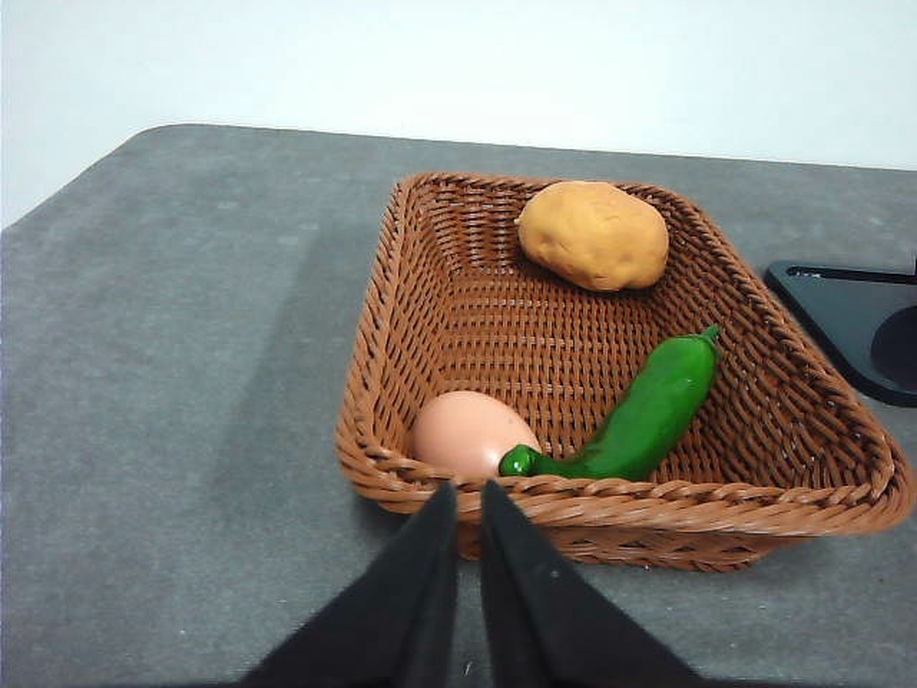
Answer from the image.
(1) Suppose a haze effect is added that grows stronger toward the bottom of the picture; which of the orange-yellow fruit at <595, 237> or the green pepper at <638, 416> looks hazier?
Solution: the green pepper
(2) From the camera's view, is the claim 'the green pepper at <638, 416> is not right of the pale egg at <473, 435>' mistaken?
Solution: yes
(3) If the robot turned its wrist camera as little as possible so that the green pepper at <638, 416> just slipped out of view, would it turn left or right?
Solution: left
